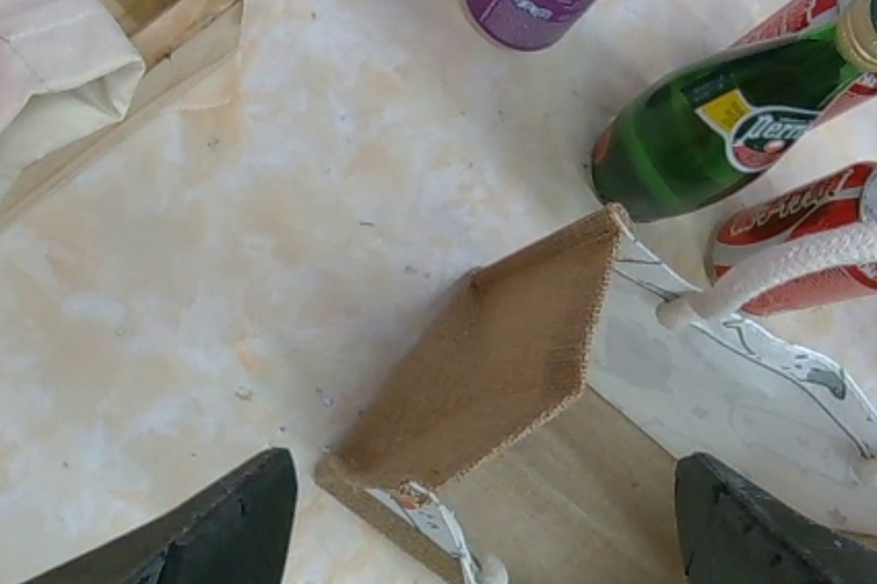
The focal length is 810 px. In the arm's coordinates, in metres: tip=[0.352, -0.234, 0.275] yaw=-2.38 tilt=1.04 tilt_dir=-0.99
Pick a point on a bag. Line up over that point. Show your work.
Bag: pixel (502, 370)
Going straight down, the gripper lands at: (350, 482)
Gap right in the picture: about 0.052 m
Gap up in the picture: about 0.043 m
Picture right, in the arm's axes = (cos(yaw), sin(yaw)) = (cos(-2.38), sin(-2.38)) = (-0.724, -0.690)
Picture up, in the arm's axes = (-sin(yaw), cos(yaw)) = (0.690, -0.724)
Move = gap right * picture right + gap up * picture up = 0.052 * (-0.724, -0.690) + 0.043 * (0.690, -0.724) = (-0.008, -0.067) m
New position = tip + move = (0.352, -0.234) + (-0.008, -0.067) = (0.344, -0.301) m
Distance to move = sqrt((-0.008)^2 + (-0.067)^2) = 0.067 m
Lined up before moving (within 0.02 m)? 0.067 >= 0.02, so no
